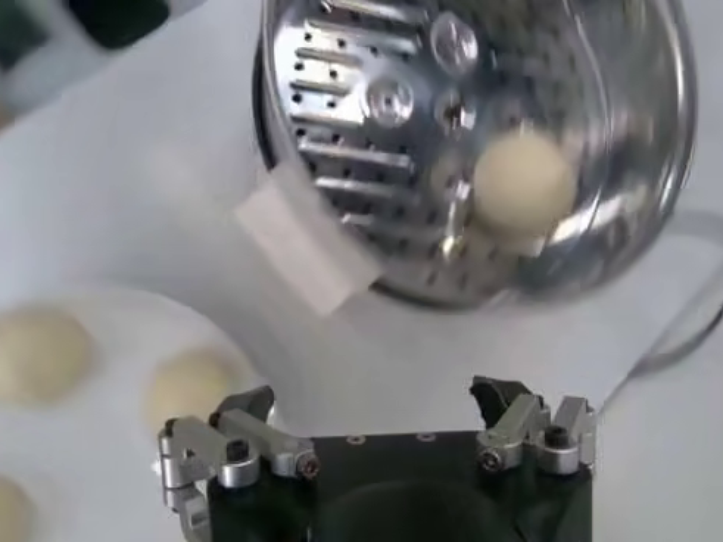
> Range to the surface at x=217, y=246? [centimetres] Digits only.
45.6
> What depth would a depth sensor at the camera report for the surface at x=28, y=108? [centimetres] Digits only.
84.1
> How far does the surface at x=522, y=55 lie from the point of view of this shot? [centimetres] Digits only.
38.8
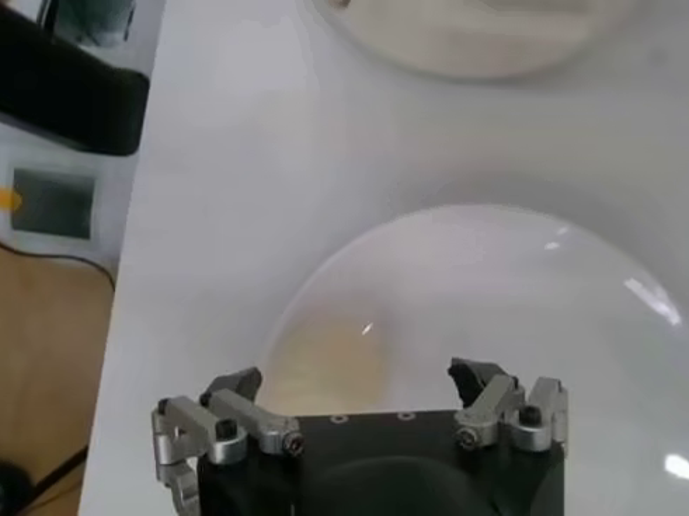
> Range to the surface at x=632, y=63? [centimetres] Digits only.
36.3
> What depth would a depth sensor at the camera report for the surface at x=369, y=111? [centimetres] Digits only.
35.5
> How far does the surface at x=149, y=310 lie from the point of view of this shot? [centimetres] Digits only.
33.6
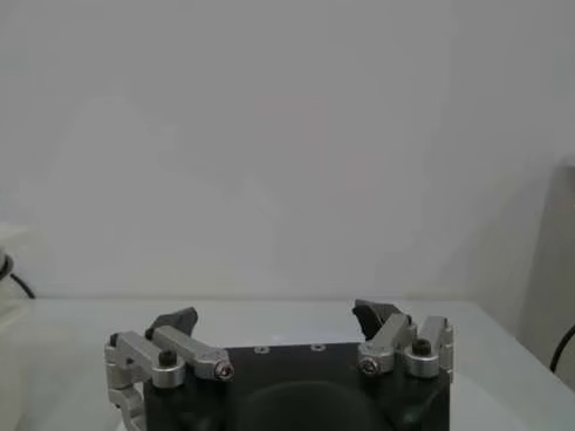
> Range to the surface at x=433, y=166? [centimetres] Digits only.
60.7
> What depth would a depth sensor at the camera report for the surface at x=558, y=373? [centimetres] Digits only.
67.3
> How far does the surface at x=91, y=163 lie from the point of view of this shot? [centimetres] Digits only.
58.8
